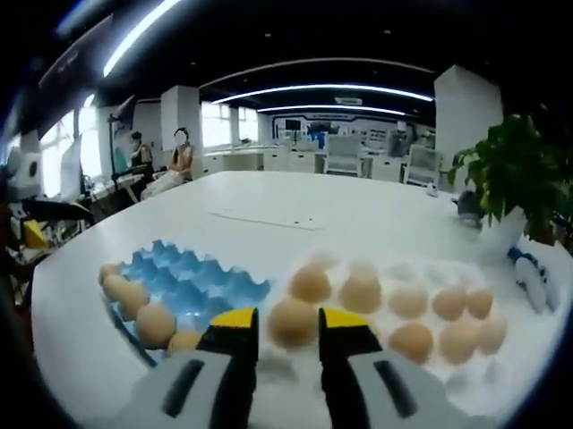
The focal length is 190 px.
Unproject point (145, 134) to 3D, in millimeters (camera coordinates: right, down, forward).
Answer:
(-3611, -2195, 3329)

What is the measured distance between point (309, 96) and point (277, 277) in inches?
274.28

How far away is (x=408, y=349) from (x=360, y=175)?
2.450m

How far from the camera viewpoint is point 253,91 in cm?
435.6

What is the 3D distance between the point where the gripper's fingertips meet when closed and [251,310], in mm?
42

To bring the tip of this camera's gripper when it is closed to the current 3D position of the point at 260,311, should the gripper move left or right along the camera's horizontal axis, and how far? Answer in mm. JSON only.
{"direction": "left", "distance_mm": 38}

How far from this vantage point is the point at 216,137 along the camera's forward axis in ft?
17.063

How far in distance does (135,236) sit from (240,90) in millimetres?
5718

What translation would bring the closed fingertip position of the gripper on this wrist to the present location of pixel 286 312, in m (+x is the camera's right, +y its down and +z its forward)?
(-0.014, 0.018, 0.011)

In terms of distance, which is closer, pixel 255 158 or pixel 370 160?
pixel 370 160

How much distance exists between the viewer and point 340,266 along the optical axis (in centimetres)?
22.8

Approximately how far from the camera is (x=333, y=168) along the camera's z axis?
2.358m

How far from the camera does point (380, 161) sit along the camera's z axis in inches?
84.59

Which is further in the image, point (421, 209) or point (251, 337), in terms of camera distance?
point (421, 209)

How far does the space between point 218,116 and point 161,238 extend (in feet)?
20.406

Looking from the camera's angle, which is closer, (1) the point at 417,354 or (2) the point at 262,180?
(1) the point at 417,354

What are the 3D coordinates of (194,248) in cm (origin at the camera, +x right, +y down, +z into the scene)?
(-17.3, 4.9, 31.4)

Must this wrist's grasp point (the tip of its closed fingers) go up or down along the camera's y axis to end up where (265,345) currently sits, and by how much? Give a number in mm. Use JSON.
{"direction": "down", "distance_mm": 43}

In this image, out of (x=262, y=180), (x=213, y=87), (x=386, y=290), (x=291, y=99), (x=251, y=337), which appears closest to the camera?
(x=251, y=337)

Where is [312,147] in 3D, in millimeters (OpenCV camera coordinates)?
(348, -1069, 2570)

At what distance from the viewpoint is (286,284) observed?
0.190 m

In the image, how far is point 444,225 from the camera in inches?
14.67

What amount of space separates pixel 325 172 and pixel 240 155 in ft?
5.612

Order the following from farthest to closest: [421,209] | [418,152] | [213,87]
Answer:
1. [213,87]
2. [418,152]
3. [421,209]

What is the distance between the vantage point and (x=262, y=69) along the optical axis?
10.147ft

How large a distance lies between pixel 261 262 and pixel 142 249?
0.693 feet

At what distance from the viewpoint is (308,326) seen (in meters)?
0.126
